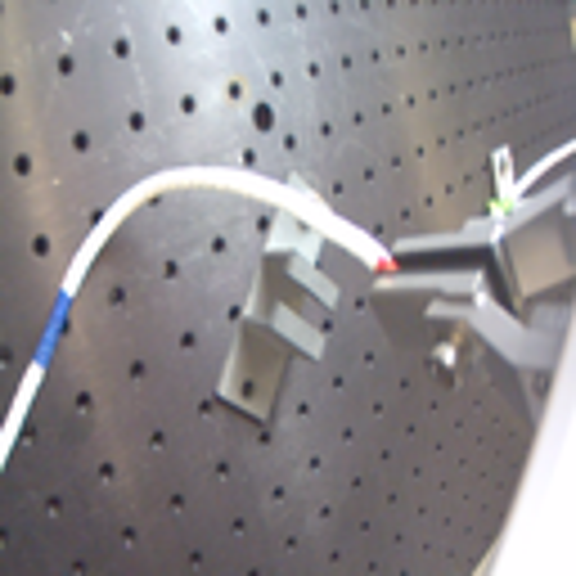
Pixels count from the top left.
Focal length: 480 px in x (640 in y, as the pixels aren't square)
<question>How far is it from the fixture at pixel 285,330 over to the spot at 74,357?</question>
<answer>3.5 in.</answer>
<question>What depth would a depth sensor at the camera report for the fixture at pixel 285,330?</question>
<answer>7.9 in.</answer>
<question>Please determine how far apart the spot at 101,186 and the spot at 384,389 are.</question>
<answer>7.2 in.</answer>
<question>The spot at 74,357 — depth?</question>
<answer>6.9 in.</answer>
<question>Looking at this photo, what's the depth of the spot at 74,92?</question>
<answer>6.7 in.</answer>
